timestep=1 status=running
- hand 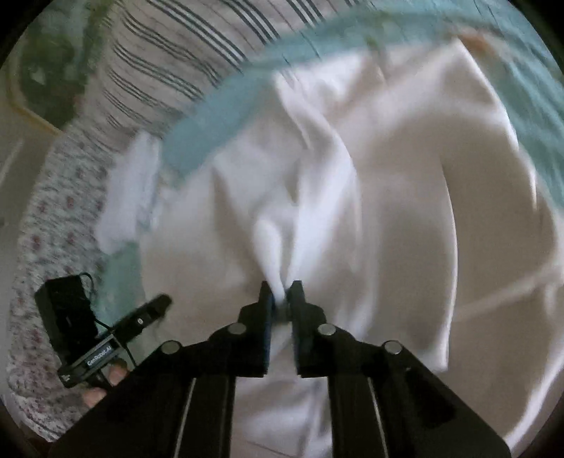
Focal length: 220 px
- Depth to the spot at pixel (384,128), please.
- That's 129 mm.
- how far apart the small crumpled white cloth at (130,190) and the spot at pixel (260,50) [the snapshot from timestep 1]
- Somewhere around 460 mm.
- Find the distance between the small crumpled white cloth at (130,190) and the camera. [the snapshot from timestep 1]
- 472 mm from the camera.
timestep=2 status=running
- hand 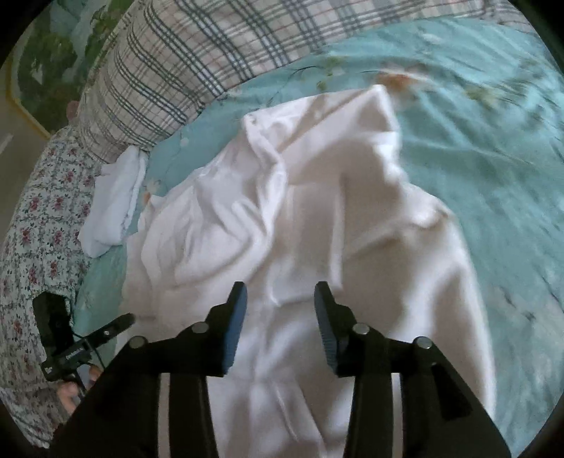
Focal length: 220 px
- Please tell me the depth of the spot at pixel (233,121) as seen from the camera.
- It's roughly 379 mm from the lens.
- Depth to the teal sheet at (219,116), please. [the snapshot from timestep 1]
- About 336 mm from the camera.
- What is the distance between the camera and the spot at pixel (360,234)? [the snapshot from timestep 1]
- Close to 119 mm.
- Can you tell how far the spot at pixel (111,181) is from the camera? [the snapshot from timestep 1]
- It's roughly 594 mm from the lens.
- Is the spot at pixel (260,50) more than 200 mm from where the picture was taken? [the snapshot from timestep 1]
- Yes
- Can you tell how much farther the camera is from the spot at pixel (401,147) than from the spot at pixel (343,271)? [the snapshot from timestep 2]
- About 27 mm further away.
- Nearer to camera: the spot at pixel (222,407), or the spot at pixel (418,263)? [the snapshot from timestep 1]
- The spot at pixel (222,407) is closer to the camera.
